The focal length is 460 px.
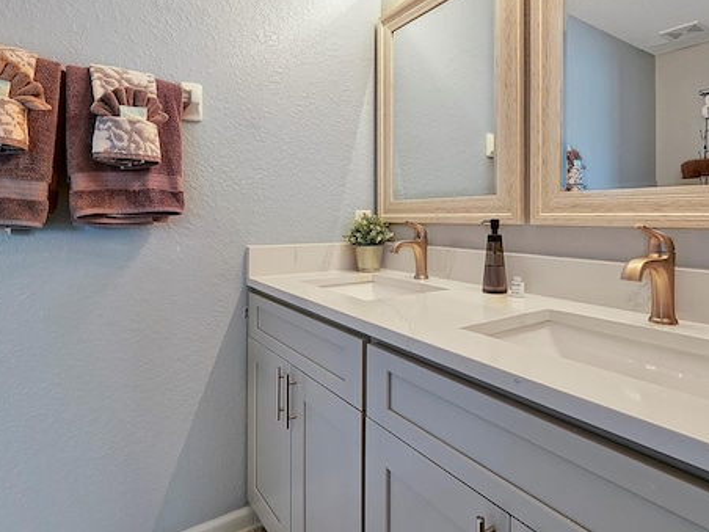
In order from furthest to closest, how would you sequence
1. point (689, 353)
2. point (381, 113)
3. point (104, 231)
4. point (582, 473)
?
1. point (381, 113)
2. point (104, 231)
3. point (689, 353)
4. point (582, 473)

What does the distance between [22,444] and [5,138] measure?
778 millimetres

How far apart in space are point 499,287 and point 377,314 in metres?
0.42

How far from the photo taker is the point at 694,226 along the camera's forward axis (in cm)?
86

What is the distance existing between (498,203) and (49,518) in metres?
1.49

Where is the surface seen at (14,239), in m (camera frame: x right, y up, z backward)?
(-0.85, 0.07, -1.23)

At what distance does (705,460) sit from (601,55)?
0.98 m

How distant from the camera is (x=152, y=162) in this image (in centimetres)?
121

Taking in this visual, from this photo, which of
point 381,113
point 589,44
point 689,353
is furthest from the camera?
point 381,113

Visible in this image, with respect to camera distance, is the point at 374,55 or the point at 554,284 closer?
the point at 554,284

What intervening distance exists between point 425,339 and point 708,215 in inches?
24.8

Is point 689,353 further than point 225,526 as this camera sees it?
No

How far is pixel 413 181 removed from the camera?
1625 mm

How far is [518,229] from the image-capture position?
1256 millimetres

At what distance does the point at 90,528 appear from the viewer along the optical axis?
53.7 inches

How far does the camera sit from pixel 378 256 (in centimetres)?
169

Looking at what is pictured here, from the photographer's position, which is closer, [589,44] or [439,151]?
[589,44]

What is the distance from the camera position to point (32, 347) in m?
1.26

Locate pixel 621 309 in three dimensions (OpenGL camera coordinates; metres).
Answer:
(0.60, -0.10, -0.98)

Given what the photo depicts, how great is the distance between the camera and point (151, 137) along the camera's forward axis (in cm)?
120

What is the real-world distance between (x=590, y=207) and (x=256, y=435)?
1.19 meters

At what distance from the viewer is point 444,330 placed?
31.8 inches

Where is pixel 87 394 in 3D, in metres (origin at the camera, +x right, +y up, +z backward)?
(-0.73, -0.35, -1.34)
